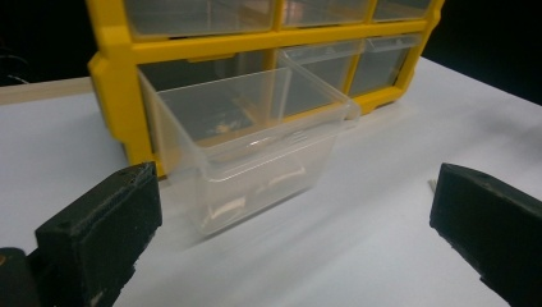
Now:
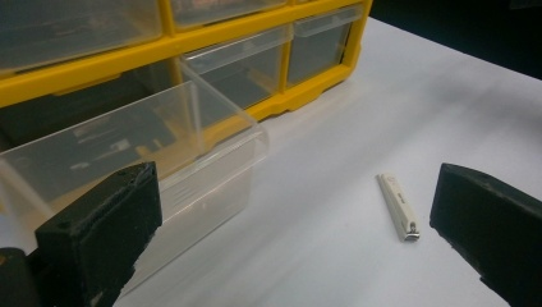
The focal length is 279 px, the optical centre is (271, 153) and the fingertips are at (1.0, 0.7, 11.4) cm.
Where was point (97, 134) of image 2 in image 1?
[207, 101]
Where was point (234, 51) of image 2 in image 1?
[319, 53]
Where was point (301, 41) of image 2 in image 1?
[366, 57]
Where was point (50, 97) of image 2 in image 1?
[184, 62]
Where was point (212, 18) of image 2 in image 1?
[307, 23]
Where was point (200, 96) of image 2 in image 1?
[292, 82]
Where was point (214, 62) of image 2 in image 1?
[303, 58]
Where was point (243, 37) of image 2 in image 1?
[326, 43]
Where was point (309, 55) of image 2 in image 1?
[370, 72]
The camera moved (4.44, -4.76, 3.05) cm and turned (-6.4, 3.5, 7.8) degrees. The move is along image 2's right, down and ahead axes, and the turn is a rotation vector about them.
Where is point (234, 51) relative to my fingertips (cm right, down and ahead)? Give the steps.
Same point in image 1: (319, 53)
Lens distortion: small
Without the rotation = (319, 53) rotated by (6.4, -3.5, -7.8) degrees = (287, 12)
Parallax in x = 287 - 234 = 53 px
Pixels from centre = 287 - 271 = 16 px
Depth = (focal length * move right - pixels from centre * move ahead) / parallax = (279 * 4.44 - 16 * 3.05) / 53 = (1238.76 - 48.8) / 53 = 1189.96 / 53 = 22.5 cm
Right of the camera = (x - centre x) * depth / focal length = (234 - 271) * 22.5 / 279 = -3.0 cm
Down from the camera = (y - centre y) * depth / focal length = (51 - 153) * 22.5 / 279 = -8.2 cm
From the fingertips = (right, down, depth) - fingertips = (-3.0, -8.2, 22.5) - (1.0, 0.7, 11.4) = (-4.0, -8.9, 11.1) cm
Is that point where the fingertips would close? no
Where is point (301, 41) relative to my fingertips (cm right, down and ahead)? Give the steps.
Same point in image 1: (366, 57)
Lens distortion: small
Without the rotation = (366, 57) rotated by (6.4, -3.5, -7.8) degrees = (335, 11)
Parallax in x = 335 - 301 = 34 px
Pixels from centre = 335 - 271 = 64 px
Depth = (focal length * move right - pixels from centre * move ahead) / parallax = (279 * 4.44 - 64 * 3.05) / 34 = (1238.76 - 195.2) / 34 = 1043.56 / 34 = 30.7 cm
Right of the camera = (x - centre x) * depth / focal length = (301 - 271) * 30.7 / 279 = 3.3 cm
Down from the camera = (y - centre y) * depth / focal length = (41 - 153) * 30.7 / 279 = -12.3 cm
From the fingertips = (right, down, depth) - fingertips = (3.3, -12.3, 30.7) - (1.0, 0.7, 11.4) = (2.3, -13.0, 19.3) cm
Is that point where the fingertips would close? no
